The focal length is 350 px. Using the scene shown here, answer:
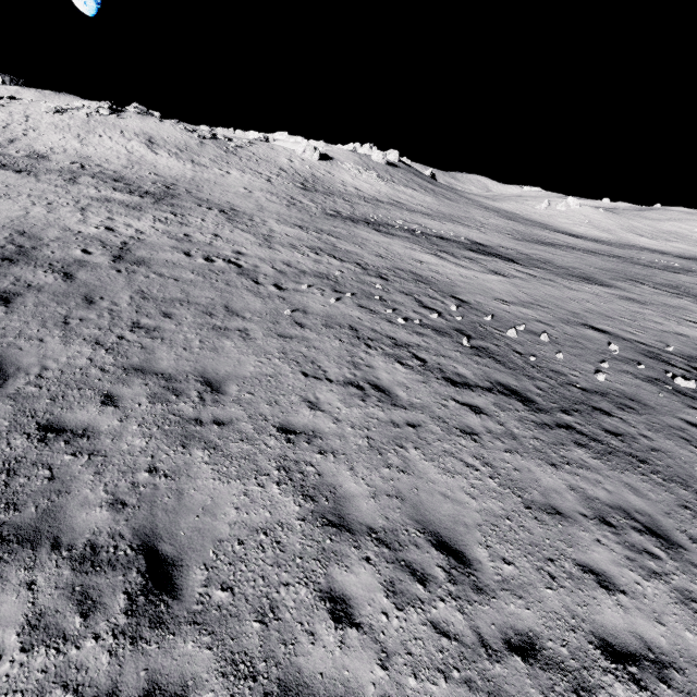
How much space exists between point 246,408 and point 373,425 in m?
2.76

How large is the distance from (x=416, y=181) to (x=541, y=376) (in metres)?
68.9

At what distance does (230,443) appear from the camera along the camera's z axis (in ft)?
21.4

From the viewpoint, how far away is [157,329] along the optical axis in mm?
9734

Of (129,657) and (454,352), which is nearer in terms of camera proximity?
(129,657)

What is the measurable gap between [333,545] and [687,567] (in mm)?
5930

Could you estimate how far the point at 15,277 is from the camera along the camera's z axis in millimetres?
11086

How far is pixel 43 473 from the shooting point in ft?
17.6

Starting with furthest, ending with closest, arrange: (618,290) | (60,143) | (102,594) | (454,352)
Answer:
(60,143) > (618,290) > (454,352) > (102,594)

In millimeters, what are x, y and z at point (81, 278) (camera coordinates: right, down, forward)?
(-9062, -2381, 11812)

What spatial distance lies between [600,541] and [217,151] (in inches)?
2143

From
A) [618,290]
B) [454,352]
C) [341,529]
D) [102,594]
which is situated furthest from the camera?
[618,290]

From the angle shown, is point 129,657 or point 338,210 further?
point 338,210

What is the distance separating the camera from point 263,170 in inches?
1784

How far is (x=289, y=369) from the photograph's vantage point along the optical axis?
906cm

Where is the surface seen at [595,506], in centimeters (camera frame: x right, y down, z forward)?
(470, 302, 664)

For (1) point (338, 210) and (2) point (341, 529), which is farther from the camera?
(1) point (338, 210)

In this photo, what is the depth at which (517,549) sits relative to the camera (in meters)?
5.57

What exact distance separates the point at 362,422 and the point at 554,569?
4111 mm

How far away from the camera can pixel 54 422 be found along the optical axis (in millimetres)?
6301

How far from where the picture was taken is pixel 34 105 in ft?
142

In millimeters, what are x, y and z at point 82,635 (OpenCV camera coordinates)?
(-2882, 3106, 3771)

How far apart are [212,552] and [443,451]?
4.65 m
